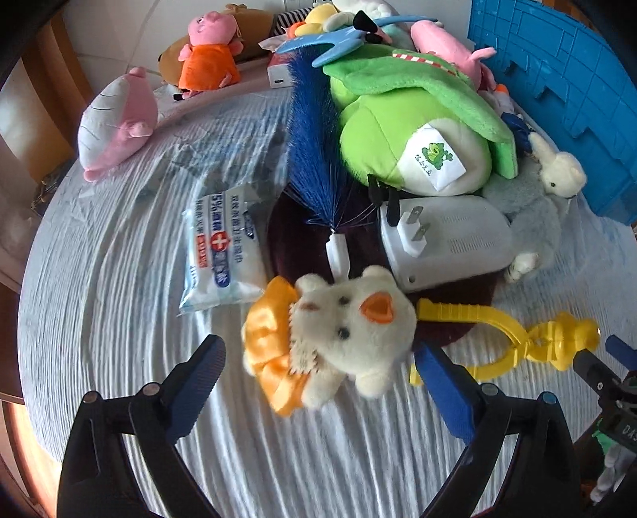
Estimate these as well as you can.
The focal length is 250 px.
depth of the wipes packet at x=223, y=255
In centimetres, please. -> 15.9 centimeters
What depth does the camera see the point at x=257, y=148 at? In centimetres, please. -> 25.0 centimeters
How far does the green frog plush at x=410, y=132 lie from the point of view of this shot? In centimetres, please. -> 12.4 centimeters
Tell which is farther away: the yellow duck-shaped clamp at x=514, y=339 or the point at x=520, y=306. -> The point at x=520, y=306
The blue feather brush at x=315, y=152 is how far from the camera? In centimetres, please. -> 16.8 centimeters
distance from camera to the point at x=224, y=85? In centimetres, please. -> 35.3 centimeters
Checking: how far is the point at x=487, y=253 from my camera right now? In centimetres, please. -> 14.4 centimeters
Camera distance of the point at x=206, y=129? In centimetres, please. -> 28.5 centimeters
